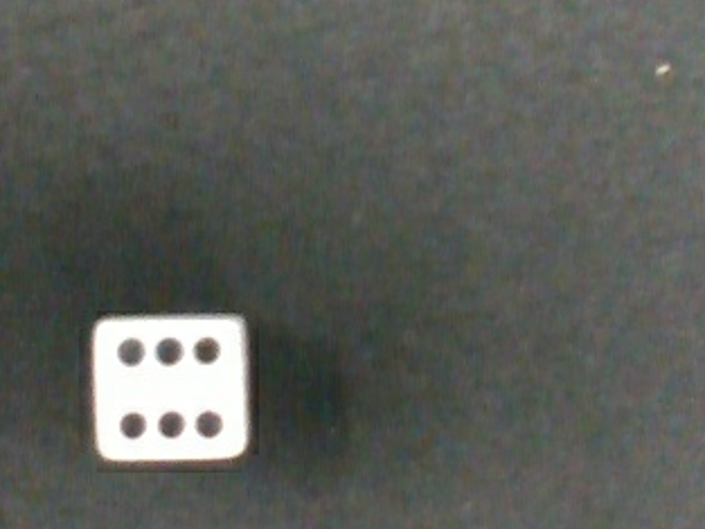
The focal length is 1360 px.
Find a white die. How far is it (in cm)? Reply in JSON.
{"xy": [167, 374], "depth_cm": 15.2}
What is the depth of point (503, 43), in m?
0.168
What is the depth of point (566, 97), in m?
0.168
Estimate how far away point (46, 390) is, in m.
0.168
